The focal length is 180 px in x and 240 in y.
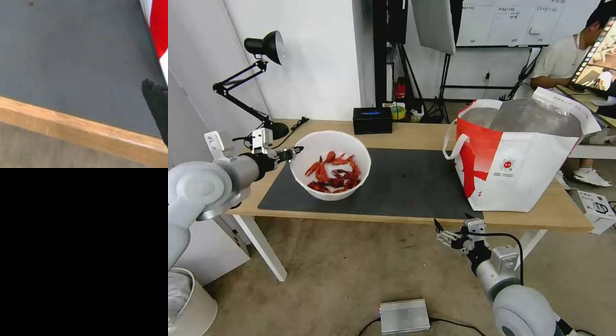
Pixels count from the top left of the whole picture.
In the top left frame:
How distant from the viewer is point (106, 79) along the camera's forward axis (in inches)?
10.80

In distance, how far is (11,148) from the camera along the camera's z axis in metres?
1.04

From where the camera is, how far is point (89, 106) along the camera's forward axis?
237 millimetres

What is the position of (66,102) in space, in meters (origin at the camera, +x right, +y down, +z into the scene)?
(-0.024, 0.019, 0.238)

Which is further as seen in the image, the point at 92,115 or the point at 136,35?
the point at 136,35

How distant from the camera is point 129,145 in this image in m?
0.21

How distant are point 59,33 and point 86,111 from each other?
15.8 cm

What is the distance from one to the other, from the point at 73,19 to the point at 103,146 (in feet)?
0.77

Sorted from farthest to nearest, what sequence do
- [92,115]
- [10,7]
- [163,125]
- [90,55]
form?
[10,7] > [90,55] > [92,115] > [163,125]

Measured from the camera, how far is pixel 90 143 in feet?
0.71

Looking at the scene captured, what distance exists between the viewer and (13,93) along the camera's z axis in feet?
0.78

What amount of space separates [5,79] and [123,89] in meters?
0.17

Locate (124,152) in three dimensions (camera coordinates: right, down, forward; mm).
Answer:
(46, 60, 213)

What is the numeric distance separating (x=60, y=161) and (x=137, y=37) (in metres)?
0.83

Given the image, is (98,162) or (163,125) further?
(98,162)

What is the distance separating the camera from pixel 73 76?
0.892 feet

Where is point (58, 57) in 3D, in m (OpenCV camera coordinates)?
(-0.044, -0.033, 0.296)

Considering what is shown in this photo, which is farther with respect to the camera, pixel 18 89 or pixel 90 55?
pixel 90 55

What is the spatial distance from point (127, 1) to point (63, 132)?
1.104 ft

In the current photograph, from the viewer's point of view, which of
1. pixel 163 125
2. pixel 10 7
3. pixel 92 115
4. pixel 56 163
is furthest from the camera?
pixel 56 163

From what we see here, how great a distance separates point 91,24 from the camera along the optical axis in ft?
1.23

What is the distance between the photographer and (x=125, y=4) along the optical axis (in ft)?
1.45

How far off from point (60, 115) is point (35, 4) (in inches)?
10.55
